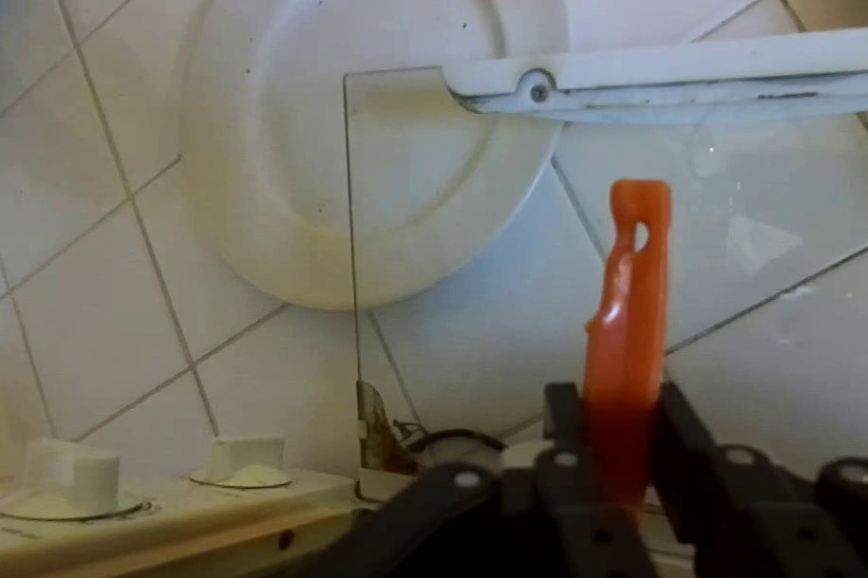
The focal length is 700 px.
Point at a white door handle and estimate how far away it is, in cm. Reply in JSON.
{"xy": [761, 70], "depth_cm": 21.2}
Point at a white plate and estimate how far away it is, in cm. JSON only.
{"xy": [229, 209], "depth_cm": 35.8}
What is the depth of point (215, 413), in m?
0.376
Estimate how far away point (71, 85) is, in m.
0.434
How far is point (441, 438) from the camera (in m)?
0.324
